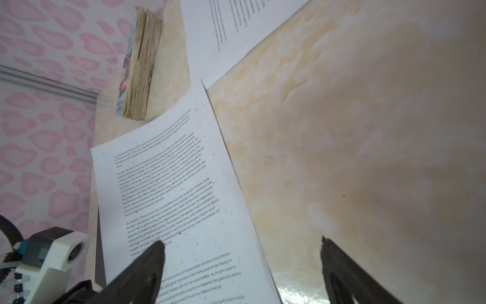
### Must the colourful paperback book located at (139, 66) go left or right to be in the horizontal centre of the picture?
right

### Is 20 cm forward too far, in the sense that the gripper's fingertips would go past the colourful paperback book located at (139, 66)?
no

